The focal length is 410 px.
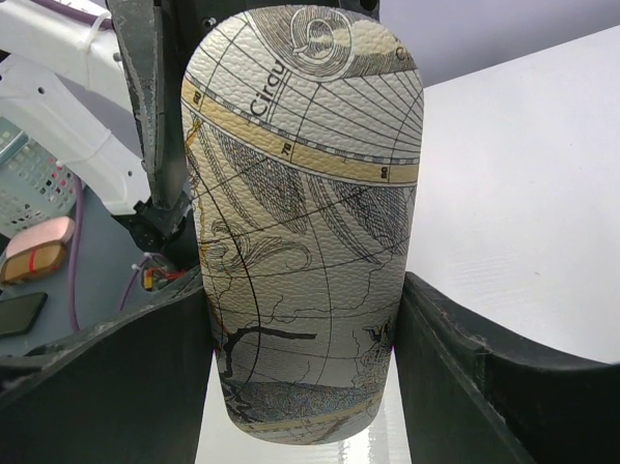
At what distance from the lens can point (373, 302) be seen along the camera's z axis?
0.112 m

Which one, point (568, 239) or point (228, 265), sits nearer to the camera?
point (228, 265)

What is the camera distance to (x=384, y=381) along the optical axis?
0.128m

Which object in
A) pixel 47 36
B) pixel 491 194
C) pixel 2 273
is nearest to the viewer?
pixel 47 36

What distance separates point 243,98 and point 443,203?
449mm

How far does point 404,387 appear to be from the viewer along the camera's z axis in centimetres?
12.6

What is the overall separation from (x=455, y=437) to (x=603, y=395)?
1.74 inches

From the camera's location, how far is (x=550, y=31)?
2.004ft

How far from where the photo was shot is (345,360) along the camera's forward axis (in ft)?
0.384

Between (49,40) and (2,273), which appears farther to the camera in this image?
(2,273)

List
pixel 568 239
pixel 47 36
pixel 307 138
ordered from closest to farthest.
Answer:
pixel 307 138 → pixel 47 36 → pixel 568 239

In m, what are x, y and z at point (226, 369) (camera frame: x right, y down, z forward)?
(-0.024, 0.040, 0.118)

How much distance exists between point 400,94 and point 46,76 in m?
0.418

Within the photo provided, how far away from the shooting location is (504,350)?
73 mm

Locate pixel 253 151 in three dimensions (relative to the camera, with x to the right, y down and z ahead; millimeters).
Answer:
(-13, -18, 92)

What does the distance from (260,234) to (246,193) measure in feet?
0.036

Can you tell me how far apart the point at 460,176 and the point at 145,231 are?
0.406m

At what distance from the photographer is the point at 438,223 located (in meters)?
0.485

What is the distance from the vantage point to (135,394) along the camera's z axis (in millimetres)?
76

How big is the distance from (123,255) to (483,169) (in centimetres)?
58.4

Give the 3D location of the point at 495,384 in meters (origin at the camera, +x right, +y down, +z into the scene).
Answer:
(0.029, 0.024, 0.064)

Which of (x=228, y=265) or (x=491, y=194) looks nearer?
(x=228, y=265)

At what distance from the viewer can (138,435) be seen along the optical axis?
7.8 cm
